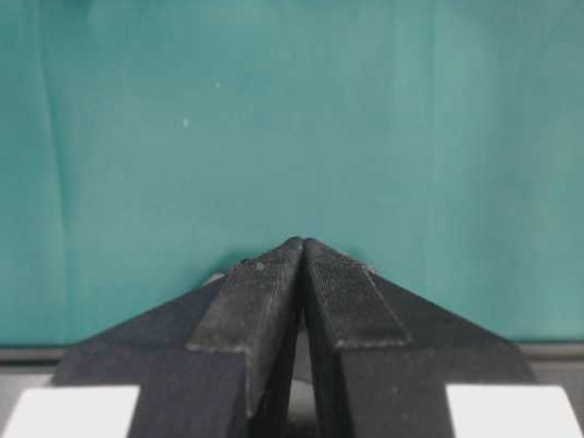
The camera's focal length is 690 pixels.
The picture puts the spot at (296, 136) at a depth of 0.35 m.
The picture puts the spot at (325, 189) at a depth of 0.35 m.
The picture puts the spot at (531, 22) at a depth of 0.34 m.
